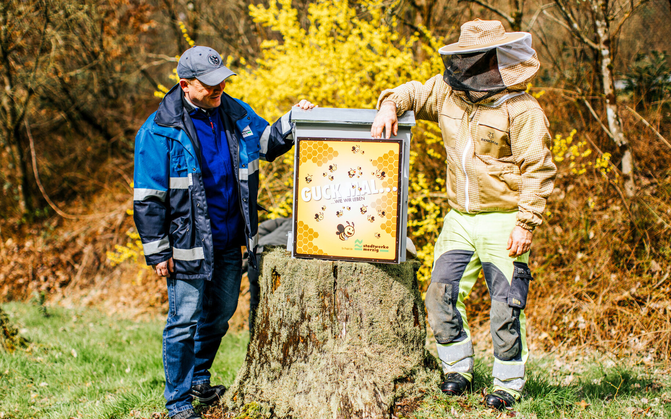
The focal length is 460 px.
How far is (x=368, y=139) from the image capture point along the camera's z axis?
2.47 m

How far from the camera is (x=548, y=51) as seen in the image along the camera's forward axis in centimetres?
516

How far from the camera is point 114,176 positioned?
334 inches

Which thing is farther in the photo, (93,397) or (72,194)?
(72,194)

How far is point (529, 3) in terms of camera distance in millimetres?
7062

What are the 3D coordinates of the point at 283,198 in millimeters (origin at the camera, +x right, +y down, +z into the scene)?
(-563, -121, 4949)

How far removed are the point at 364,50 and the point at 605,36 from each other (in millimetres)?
2308

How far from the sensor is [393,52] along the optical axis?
4414 millimetres

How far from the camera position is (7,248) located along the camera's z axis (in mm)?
7176

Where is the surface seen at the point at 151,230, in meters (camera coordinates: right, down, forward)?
(-1.00, 0.11, 2.50)

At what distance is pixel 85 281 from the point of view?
22.0 feet

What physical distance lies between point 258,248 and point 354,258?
1371 mm

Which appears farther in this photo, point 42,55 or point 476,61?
point 42,55

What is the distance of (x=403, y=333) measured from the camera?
2619mm

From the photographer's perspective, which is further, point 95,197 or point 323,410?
point 95,197

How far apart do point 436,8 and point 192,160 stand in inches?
204

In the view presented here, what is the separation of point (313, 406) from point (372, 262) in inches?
33.0

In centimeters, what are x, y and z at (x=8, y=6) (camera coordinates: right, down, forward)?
(-459, -284, 643)

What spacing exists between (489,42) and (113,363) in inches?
145

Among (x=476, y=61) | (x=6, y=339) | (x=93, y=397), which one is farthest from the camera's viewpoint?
(x=6, y=339)

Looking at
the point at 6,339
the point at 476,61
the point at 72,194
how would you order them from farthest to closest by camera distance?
the point at 72,194 → the point at 6,339 → the point at 476,61

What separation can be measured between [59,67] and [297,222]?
678 centimetres

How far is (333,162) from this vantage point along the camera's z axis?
2.52 meters
